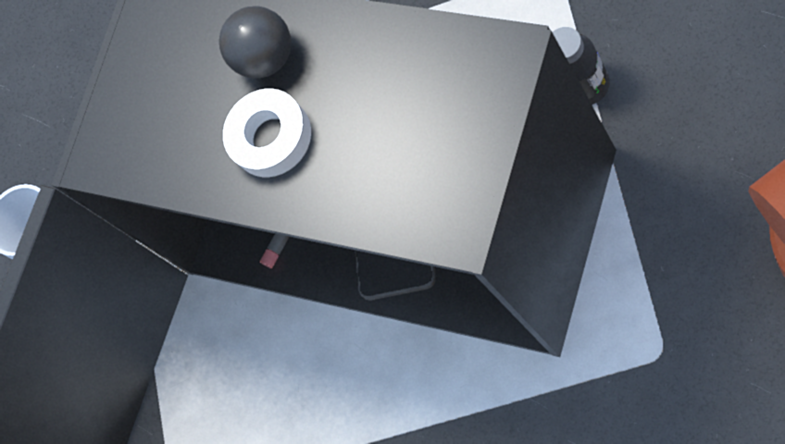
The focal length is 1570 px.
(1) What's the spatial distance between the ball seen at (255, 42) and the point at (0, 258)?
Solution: 52 centimetres.
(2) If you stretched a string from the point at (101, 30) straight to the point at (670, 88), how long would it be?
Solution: 61 centimetres.
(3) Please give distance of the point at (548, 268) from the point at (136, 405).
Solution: 43 centimetres.
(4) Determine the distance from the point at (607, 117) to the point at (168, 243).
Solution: 42 centimetres.
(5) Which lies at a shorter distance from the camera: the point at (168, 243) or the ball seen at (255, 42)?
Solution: The ball seen at (255, 42).
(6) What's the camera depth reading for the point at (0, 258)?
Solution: 160 centimetres.
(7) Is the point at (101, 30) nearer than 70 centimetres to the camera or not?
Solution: No.
